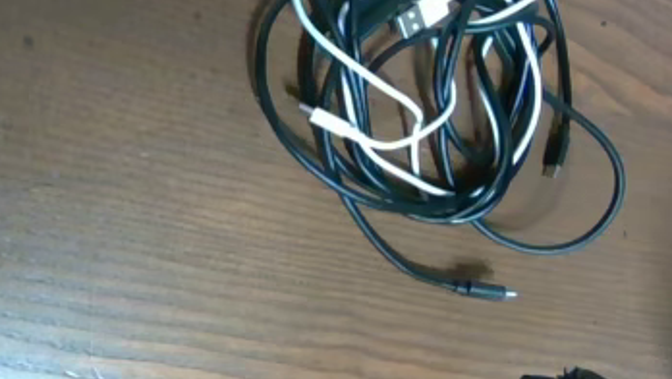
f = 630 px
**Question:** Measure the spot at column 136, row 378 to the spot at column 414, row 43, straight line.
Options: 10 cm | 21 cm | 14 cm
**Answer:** 21 cm

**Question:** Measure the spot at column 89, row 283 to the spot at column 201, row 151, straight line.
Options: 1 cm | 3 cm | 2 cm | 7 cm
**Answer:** 7 cm

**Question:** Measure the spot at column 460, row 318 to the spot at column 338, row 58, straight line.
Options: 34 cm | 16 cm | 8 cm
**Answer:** 16 cm

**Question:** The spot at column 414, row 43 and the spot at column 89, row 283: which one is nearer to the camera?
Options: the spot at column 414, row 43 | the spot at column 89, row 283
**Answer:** the spot at column 89, row 283

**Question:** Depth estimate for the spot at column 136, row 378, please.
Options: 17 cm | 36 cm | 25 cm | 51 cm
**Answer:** 25 cm

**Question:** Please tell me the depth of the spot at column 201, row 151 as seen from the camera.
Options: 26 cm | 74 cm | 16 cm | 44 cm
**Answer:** 26 cm

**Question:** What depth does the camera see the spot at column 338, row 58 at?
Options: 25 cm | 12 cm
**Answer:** 25 cm

